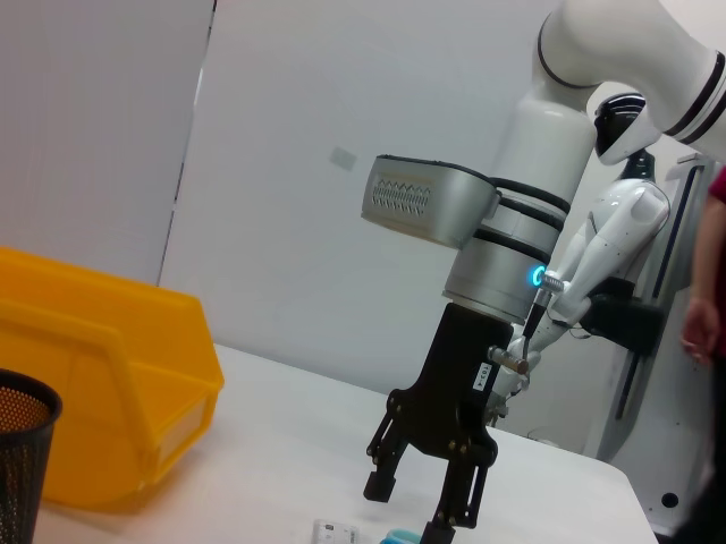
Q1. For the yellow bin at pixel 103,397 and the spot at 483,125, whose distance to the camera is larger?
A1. Of the yellow bin at pixel 103,397 and the spot at 483,125, the camera is farther from the spot at 483,125.

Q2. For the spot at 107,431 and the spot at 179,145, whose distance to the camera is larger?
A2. Of the spot at 107,431 and the spot at 179,145, the camera is farther from the spot at 179,145.

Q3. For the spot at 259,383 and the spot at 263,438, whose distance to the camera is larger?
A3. Of the spot at 259,383 and the spot at 263,438, the camera is farther from the spot at 259,383.

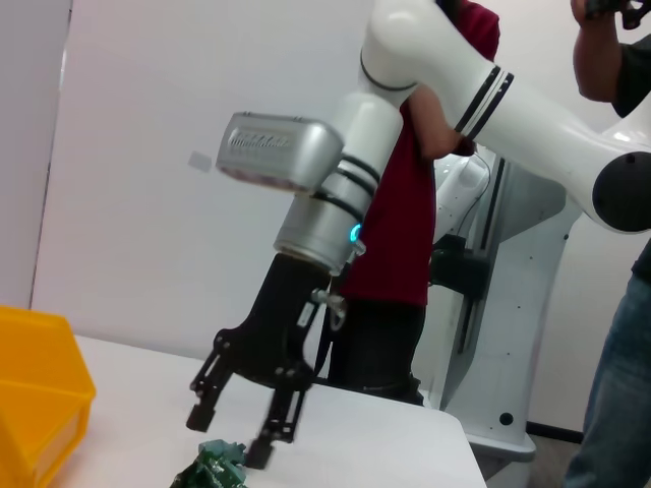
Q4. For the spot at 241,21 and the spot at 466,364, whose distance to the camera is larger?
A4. Of the spot at 241,21 and the spot at 466,364, the camera is farther from the spot at 466,364.

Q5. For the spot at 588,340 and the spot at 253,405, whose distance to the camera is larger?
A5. Of the spot at 588,340 and the spot at 253,405, the camera is farther from the spot at 588,340.

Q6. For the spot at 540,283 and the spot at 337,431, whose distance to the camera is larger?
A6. Of the spot at 540,283 and the spot at 337,431, the camera is farther from the spot at 540,283.

